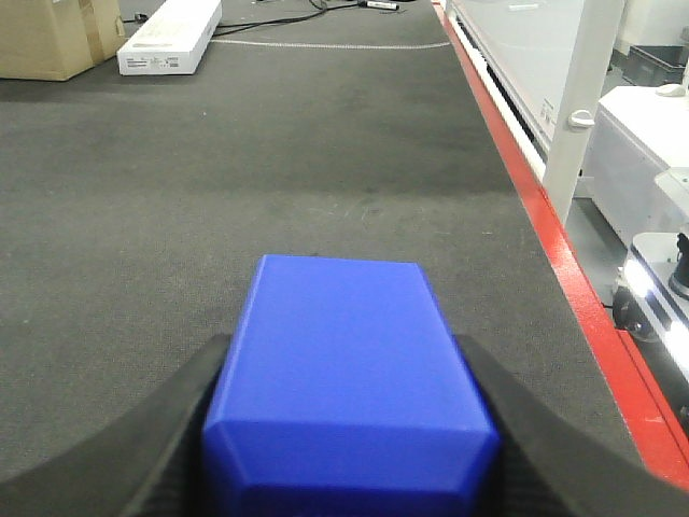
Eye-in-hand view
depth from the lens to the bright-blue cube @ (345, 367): 99 millimeters.
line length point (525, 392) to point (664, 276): 1359 millimeters.
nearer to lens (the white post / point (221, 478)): Point (221, 478).
